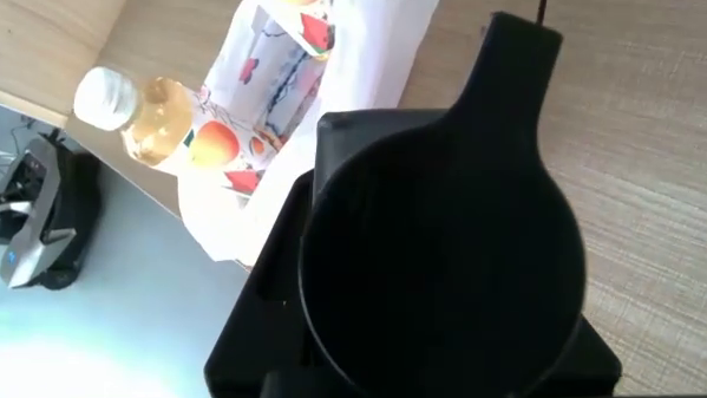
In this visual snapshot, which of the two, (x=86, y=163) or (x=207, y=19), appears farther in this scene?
(x=86, y=163)

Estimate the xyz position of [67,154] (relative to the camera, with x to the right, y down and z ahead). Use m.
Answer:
(-1.182, -0.186, 1.570)

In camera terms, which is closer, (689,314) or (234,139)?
(689,314)

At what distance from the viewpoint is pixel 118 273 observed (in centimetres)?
146.7

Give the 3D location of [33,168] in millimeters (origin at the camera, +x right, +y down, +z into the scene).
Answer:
(-1364, -131, 1614)

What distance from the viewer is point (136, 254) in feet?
4.709

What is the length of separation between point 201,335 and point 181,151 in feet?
3.615

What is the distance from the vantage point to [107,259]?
1514 mm

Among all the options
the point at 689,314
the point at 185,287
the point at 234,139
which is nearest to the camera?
the point at 689,314

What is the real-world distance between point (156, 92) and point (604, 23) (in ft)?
1.121

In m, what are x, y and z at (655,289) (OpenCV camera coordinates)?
(0.191, 0.057, 0.244)

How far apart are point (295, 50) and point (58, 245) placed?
65.06 inches

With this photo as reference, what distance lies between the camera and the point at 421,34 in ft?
1.178

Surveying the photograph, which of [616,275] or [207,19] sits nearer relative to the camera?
[616,275]

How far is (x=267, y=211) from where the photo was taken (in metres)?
0.290

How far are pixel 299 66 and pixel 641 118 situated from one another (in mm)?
307

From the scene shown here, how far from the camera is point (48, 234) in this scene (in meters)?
1.515

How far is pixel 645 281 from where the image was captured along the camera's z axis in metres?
0.247

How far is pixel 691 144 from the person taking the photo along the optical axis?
10.01 inches

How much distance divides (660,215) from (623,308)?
0.215ft

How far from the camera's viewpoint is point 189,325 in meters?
1.251

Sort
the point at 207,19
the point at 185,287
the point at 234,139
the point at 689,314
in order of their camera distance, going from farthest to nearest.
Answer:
the point at 185,287
the point at 207,19
the point at 234,139
the point at 689,314

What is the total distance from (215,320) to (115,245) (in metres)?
0.628
